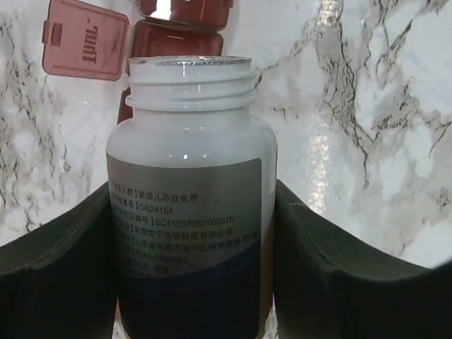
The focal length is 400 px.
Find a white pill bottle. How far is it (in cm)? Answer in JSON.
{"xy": [190, 164], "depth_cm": 9.6}
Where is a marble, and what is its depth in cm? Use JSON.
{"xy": [370, 14], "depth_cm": 18.9}
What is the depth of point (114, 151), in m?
0.107
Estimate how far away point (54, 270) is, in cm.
7.8
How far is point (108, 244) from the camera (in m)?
0.115
